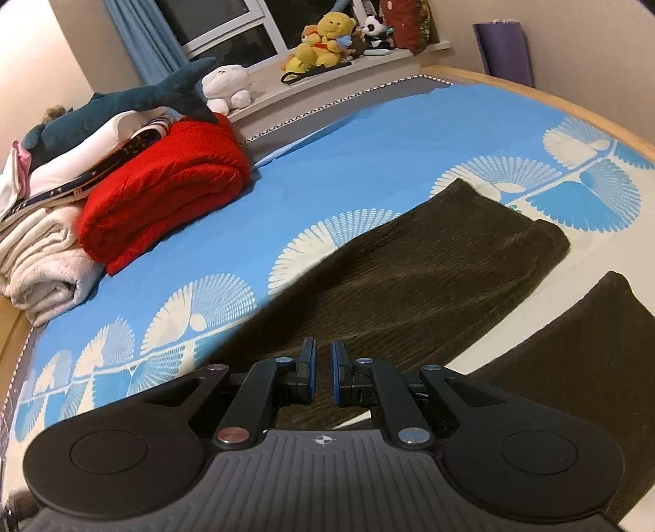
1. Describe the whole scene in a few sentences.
A black two-fingered gripper reaches over a bed covered with a blue and cream sheet with a fan-like pattern, where dark brown corduroy-like fabric is laid out. A pile of folded blankets and a stuffed toy sits on the left side of the bed. Behind it, more plush toys are lined up on a windowsill below a dark window.
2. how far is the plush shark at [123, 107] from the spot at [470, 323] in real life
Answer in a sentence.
Going straight from the spot at [470, 323] to the plush shark at [123, 107] covers 105 cm.
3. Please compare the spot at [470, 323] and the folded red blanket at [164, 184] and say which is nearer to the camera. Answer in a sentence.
Between the folded red blanket at [164, 184] and the spot at [470, 323], the nearer to the camera turns out to be the spot at [470, 323].
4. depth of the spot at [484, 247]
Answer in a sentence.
The distance from the camera to the spot at [484, 247] is 39 cm.
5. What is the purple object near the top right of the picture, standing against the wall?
It looks like a rolled-up purple mat.
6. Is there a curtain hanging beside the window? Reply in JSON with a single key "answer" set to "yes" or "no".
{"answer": "yes"}
